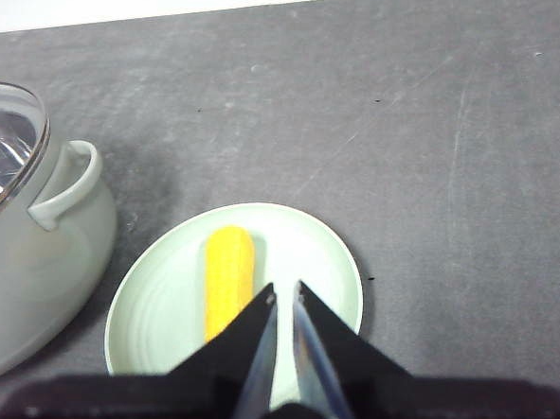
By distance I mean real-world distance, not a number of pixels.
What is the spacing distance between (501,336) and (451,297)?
0.043 meters

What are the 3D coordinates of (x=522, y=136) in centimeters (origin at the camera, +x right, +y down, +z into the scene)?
(24.3, -7.3, 42.7)

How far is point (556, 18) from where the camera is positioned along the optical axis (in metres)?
0.555

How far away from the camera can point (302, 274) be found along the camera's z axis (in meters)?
0.361

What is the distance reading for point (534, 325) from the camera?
305 millimetres

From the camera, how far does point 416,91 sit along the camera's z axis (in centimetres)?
50.4

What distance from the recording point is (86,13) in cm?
79.3

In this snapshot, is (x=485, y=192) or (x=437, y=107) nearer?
(x=485, y=192)

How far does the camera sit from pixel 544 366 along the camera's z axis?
287 millimetres

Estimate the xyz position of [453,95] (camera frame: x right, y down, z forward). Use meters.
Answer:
(0.198, -0.131, 0.488)

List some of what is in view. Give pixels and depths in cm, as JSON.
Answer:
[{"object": "plate", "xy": [155, 306], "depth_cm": 36.5}, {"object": "steamer", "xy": [32, 259], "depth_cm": 30.4}, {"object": "corn", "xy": [228, 278], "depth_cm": 33.0}]

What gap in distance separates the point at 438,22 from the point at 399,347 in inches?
18.97

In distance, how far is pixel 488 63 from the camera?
0.515m

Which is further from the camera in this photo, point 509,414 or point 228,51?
point 228,51

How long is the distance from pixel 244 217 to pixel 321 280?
95 mm

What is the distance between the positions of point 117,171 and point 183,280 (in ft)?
0.635

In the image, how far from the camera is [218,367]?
0.080m
